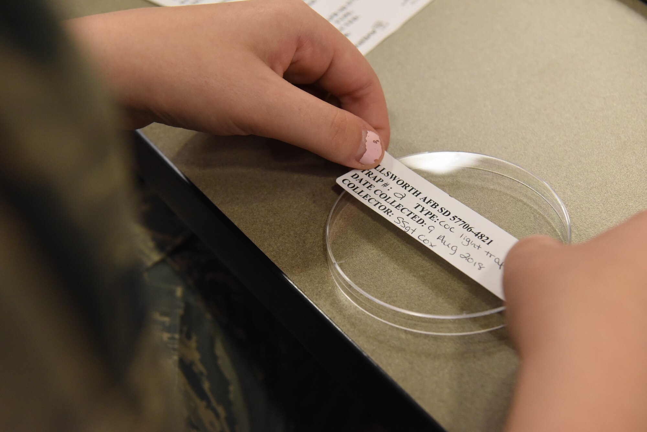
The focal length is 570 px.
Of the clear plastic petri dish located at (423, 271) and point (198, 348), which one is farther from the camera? Point (198, 348)
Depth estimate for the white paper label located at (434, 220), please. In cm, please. Roughly 22.6cm
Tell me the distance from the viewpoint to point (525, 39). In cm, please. Roughly 30.2cm
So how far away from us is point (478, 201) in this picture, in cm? Roughly 23.6cm
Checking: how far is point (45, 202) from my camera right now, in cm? Roughly 9.3cm
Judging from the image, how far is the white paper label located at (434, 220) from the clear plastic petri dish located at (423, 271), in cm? Roughly 2.2cm
